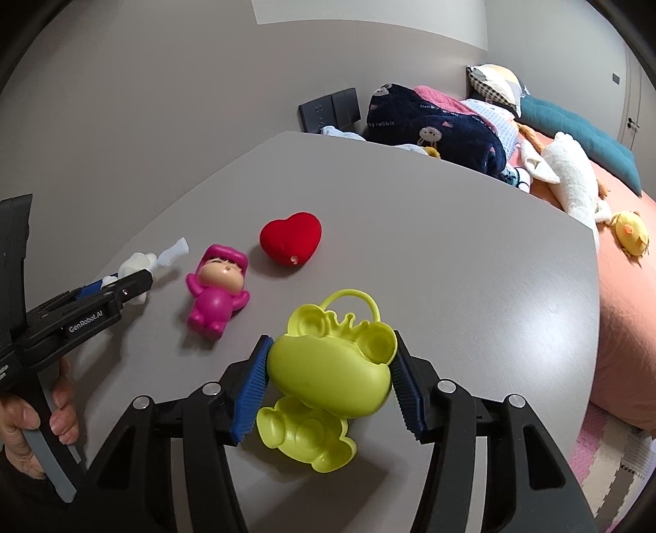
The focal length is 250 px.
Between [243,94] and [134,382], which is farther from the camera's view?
[243,94]

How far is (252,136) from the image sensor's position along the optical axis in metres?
0.360

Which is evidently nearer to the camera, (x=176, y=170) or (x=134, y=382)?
(x=134, y=382)

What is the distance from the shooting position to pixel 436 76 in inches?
28.24

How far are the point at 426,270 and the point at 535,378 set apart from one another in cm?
10.9

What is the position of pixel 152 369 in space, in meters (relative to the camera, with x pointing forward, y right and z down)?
(0.151, -0.139, 0.072)

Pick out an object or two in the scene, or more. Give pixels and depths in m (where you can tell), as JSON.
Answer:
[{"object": "dark blue patterned blanket", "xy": [447, 131], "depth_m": 0.372}, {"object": "dark wall panel", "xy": [330, 109], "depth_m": 0.441}, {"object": "white plush toy", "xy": [574, 176]}, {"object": "yellow-green frog-shaped container", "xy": [332, 369], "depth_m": 0.091}, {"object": "bed", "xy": [623, 328]}, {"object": "teal cushion", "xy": [582, 140]}]

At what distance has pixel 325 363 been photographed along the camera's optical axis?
92 millimetres

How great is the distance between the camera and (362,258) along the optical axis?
0.186 metres

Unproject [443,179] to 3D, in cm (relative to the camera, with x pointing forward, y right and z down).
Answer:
(23.7, 12.3, -10.4)

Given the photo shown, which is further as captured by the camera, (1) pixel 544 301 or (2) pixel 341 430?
(1) pixel 544 301

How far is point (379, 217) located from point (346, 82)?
446 millimetres

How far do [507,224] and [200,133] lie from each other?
400 millimetres

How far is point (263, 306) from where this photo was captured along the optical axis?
173 mm

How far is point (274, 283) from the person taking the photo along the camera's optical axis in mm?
185

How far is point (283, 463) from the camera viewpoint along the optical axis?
0.107m

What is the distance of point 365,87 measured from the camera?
485mm

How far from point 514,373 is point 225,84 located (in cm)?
46.4
